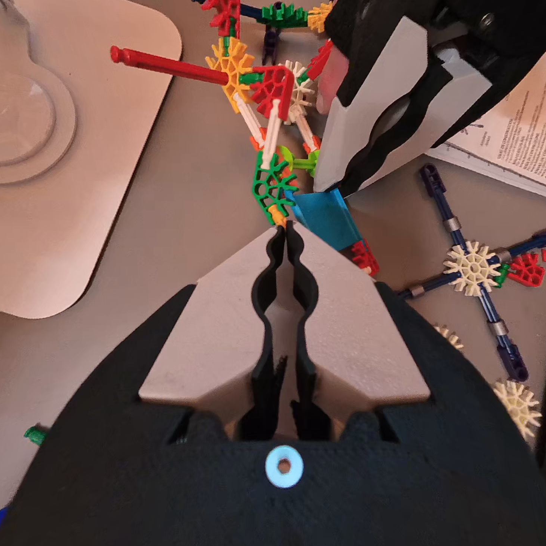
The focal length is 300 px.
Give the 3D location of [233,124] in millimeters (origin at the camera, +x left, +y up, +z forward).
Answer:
(28, 107, 211)

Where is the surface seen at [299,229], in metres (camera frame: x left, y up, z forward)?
(-0.011, 0.018, 0.120)

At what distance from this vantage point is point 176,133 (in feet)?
0.686

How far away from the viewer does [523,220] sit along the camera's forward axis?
21.3 centimetres

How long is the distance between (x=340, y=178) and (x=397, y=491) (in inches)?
6.32

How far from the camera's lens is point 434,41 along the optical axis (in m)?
0.141

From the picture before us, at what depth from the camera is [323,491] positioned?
48mm

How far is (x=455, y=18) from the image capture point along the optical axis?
0.380ft

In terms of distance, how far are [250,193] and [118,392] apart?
163 mm

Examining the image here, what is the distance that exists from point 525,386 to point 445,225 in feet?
0.402

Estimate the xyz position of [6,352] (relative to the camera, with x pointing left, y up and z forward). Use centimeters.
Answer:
(16.1, -4.7, 19.4)

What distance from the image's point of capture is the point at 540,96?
20.0 centimetres

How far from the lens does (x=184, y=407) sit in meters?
0.065

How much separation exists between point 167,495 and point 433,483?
4.1 cm

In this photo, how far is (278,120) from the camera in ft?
0.465

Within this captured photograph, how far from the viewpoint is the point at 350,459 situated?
0.168 feet
